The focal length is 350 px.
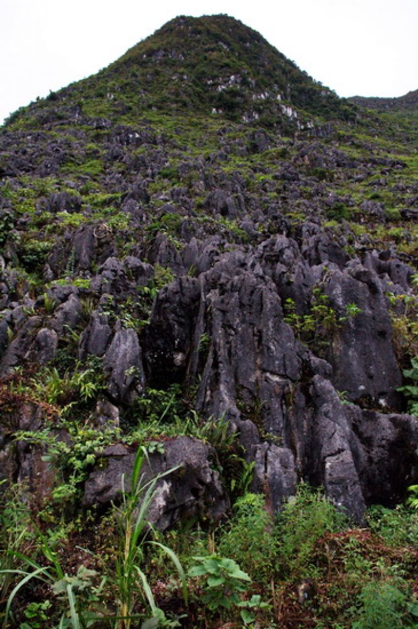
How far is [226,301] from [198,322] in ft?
2.59

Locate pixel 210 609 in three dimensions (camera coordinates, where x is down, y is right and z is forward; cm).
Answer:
(253, 1, 299)

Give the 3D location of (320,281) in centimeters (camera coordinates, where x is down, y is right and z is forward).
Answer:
(-86, 289, 902)

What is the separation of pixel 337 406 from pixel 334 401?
0.29 feet

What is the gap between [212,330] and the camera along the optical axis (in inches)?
281

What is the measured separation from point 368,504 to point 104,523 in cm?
386

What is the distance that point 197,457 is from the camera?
16.2 ft

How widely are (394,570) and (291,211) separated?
70.0 feet

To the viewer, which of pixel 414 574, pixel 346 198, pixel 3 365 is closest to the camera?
pixel 414 574

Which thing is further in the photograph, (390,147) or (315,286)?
(390,147)

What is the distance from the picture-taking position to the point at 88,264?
43.0ft

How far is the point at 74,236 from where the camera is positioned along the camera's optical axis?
14094 mm

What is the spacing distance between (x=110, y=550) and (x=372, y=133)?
59718mm

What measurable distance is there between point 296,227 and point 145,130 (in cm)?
2727

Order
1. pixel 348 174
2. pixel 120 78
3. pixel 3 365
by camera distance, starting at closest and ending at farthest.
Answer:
pixel 3 365 < pixel 348 174 < pixel 120 78

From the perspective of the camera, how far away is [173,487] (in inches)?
184

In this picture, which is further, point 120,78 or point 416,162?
point 120,78

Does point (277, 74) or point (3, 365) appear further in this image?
point (277, 74)

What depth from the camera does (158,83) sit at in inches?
2207

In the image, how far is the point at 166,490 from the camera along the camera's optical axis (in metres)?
4.61

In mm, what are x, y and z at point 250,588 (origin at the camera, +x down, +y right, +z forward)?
(2788, 422, 3539)

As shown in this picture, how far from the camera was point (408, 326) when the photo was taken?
7.57 meters

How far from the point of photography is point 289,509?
4.60 meters
